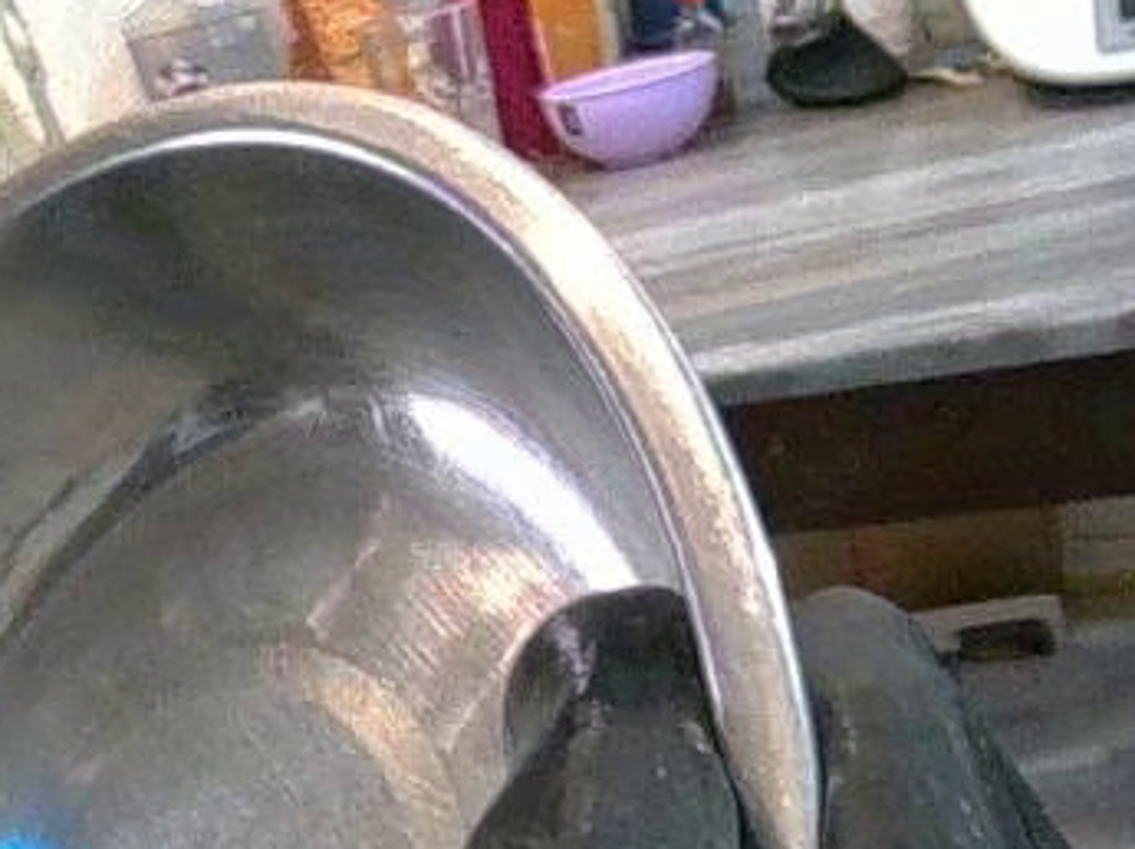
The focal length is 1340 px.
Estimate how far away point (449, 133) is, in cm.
10.4
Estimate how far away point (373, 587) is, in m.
0.142
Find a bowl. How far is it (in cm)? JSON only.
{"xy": [623, 116], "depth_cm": 94.9}
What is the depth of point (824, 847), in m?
0.070
